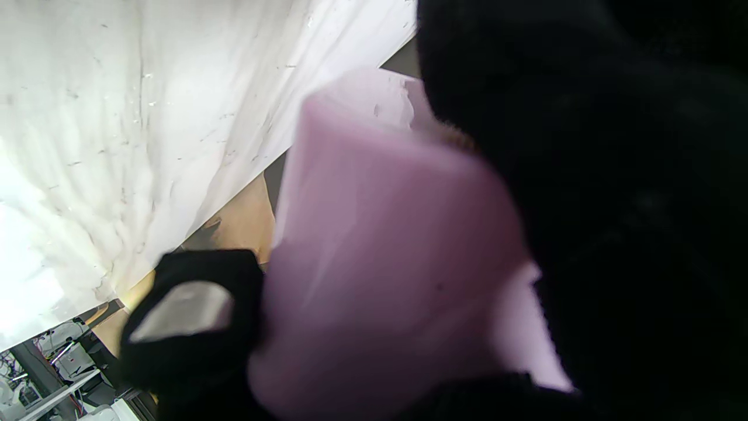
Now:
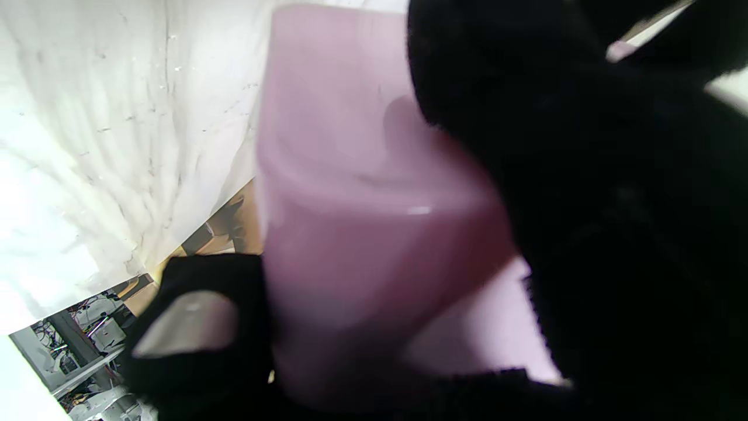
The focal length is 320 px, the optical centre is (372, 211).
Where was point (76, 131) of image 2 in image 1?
[45, 165]
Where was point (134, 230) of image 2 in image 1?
[104, 256]
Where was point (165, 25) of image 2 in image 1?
[140, 66]
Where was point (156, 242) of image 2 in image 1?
[128, 267]
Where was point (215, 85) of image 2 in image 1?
[191, 117]
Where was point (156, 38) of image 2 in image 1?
[130, 78]
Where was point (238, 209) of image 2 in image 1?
[215, 231]
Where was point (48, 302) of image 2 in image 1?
[10, 331]
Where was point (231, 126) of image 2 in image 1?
[207, 153]
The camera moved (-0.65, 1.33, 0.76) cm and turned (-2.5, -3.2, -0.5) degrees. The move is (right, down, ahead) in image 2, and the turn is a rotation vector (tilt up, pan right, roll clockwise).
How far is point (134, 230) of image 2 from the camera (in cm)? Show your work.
In image 1: (104, 256)
Lens distortion: small
Without the rotation = (104, 256) rotated by (2.5, 3.2, 0.5) degrees = (134, 238)
Disparity in y = 238 - 230 = 8 px, too small to triangulate
Depth by eye ≈ 44.8 cm
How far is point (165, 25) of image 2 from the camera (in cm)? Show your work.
In image 1: (140, 66)
Lens distortion: small
Without the rotation = (140, 66) rotated by (2.5, 3.2, 0.5) degrees = (163, 53)
Disparity in y = 53 - 25 = 28 px
Pixels from centre = 53 - 211 = -158 px
Depth = (focal length * move down - pixels from centre * move ahead) / disparity = (320 * 1.33 - (-158) * 0.76) / 28 = (425.6 - (-120.08)) / 28 = 545.68 / 28 = 19.5 cm
